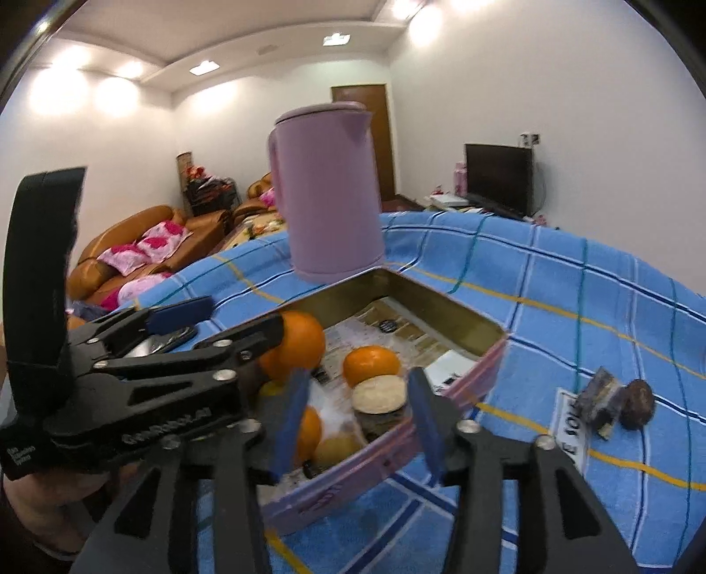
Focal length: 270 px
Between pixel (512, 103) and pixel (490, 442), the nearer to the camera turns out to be pixel (490, 442).
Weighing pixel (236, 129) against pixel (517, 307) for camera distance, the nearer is pixel (517, 307).
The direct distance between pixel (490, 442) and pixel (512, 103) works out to 212.4 cm.
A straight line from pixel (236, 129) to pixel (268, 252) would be 424.2 cm long.
